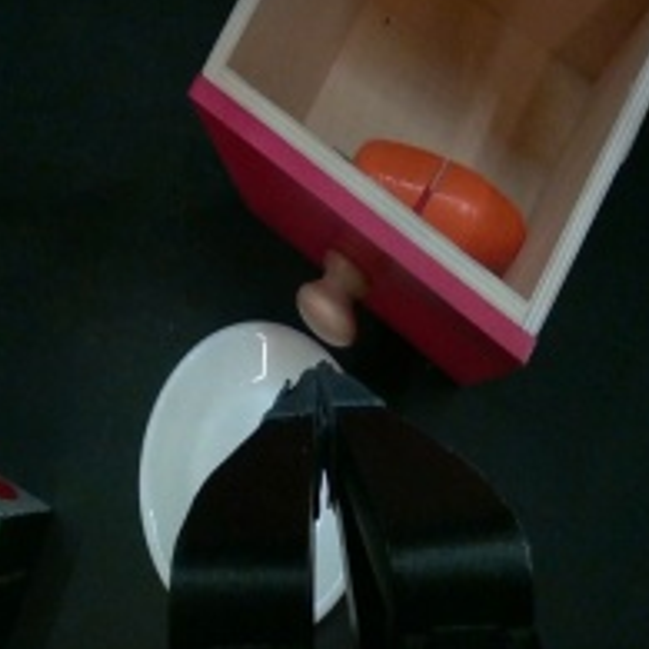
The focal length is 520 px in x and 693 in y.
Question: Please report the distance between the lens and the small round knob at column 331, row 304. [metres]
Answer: 0.186 metres.

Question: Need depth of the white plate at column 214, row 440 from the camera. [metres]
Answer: 0.238 metres.

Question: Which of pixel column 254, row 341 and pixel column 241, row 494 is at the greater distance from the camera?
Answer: Pixel column 254, row 341.

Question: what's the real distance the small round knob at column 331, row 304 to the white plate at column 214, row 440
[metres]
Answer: 0.087 metres.

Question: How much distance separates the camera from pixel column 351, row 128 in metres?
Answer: 0.256 metres.

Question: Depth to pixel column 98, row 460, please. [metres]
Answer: 0.241 metres.

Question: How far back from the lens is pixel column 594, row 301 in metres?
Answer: 0.242 metres.

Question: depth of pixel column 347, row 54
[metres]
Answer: 0.263 metres.

